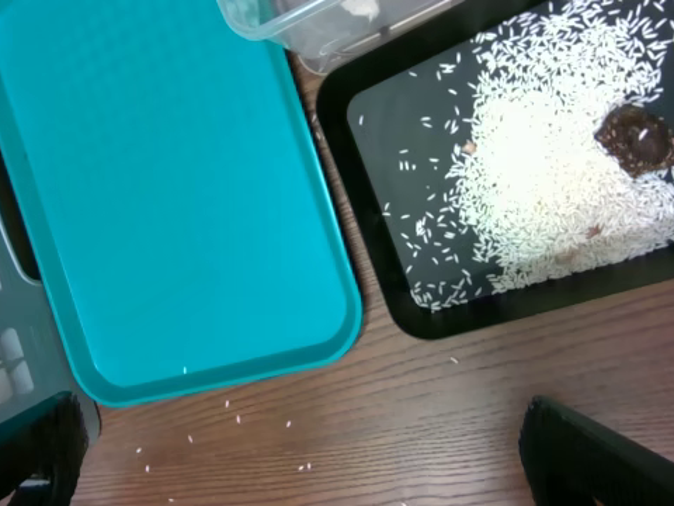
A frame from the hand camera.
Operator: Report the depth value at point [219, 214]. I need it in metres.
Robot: 0.373 m.
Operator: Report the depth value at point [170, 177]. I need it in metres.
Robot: 0.381 m.
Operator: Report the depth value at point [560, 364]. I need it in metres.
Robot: 0.316 m.
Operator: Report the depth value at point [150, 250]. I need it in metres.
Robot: 0.397 m.
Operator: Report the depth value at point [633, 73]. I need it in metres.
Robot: 0.280 m.
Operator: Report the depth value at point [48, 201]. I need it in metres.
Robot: 0.423 m.
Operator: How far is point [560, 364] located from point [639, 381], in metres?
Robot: 0.045 m.
